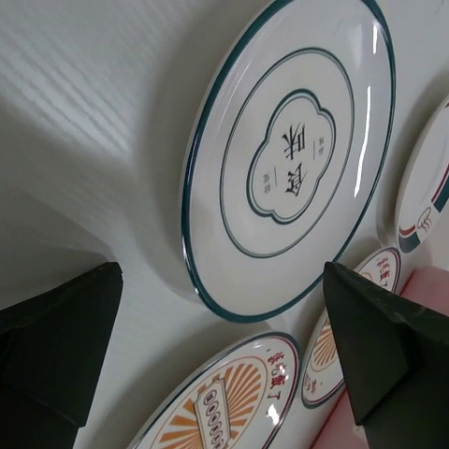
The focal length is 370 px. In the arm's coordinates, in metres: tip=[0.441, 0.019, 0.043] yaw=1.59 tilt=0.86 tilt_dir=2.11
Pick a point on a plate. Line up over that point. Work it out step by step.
Plate: pixel (435, 166)
Going straight down, the gripper lands at: (177, 244)
Offset right in the picture ≈ 0.336 m
Offset up in the picture ≈ -0.044 m, after correcting for the viewing angle (in raw pixels, the point is above the landing spot)
Picture right, in the arm's axes = (cos(yaw), sin(yaw)) = (cos(1.59), sin(1.59)) = (-0.019, 1.000)
Picture up, in the arm's axes = (-sin(yaw), cos(yaw)) = (-1.000, -0.019)
Move = offset right · picture right + offset up · picture up = 0.336 · (-0.019, 1.000) + (-0.044) · (-1.000, -0.019) = (0.038, 0.337) m
New position = tip + move = (0.441, 0.019) + (0.038, 0.337) = (0.479, 0.356) m
Length of the move = √(0.038² + 0.337²) = 0.339 m
Lined up already (within 0.02 m)? 0.339 ≥ 0.02, so no
